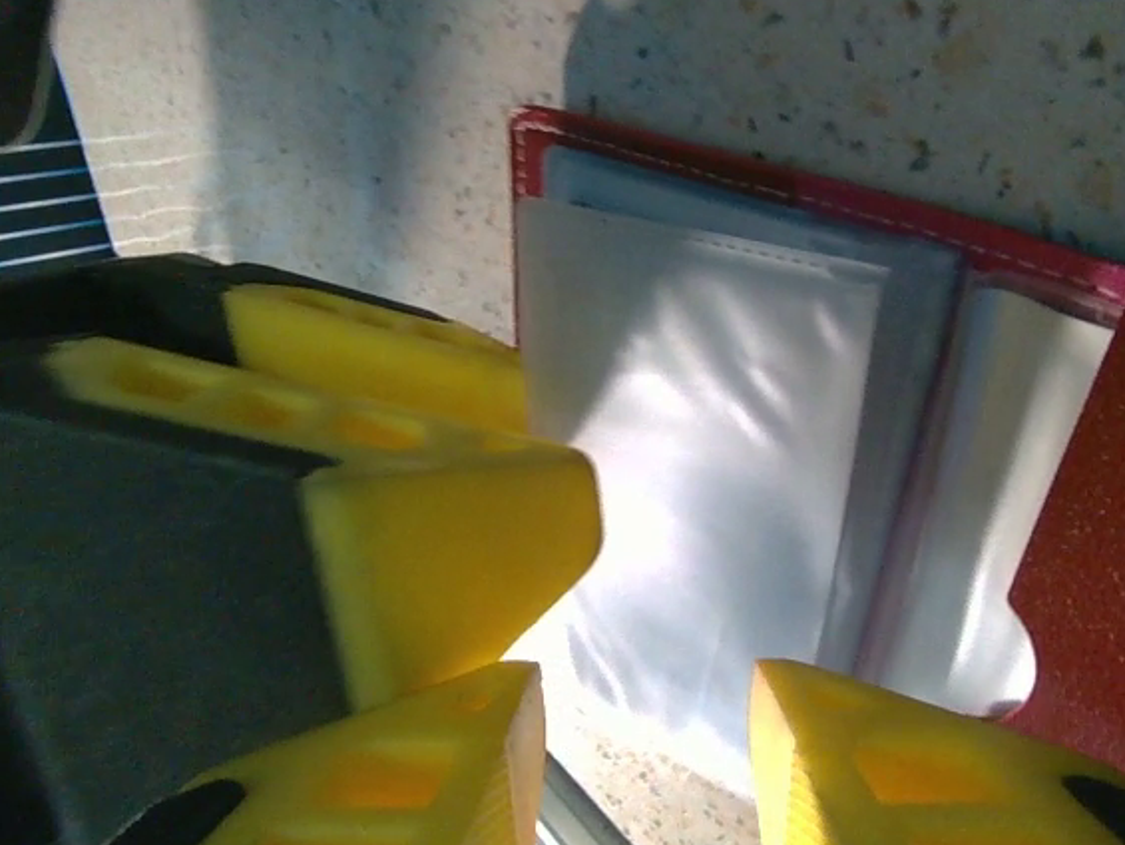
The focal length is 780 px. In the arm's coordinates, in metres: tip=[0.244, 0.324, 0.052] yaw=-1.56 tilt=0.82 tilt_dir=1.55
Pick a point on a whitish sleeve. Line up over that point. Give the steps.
Whitish sleeve: pixel (711, 441)
Going straight down, the gripper lands at: (798, 587)
Error right in the picture ≈ -0.016 m
Error up in the picture ≈ 0.018 m
Picture right, in the arm's axes = (cos(yaw), sin(yaw)) = (cos(-1.56), sin(-1.56)) = (0.011, -1.000)
Picture up, in the arm's axes = (-sin(yaw), cos(yaw)) = (1.000, 0.011)
Move = error right · picture right + error up · picture up = -0.016 · (0.011, -1.000) + 0.018 · (1.000, 0.011) = (0.018, 0.016) m
New position = tip + move = (0.244, 0.324) + (0.018, 0.016) = (0.262, 0.340) m
Length of the move = √(0.018² + 0.016²) = 0.024 m
Lined up to begin with (within 0.02 m)? 0.024 ≥ 0.02, so no
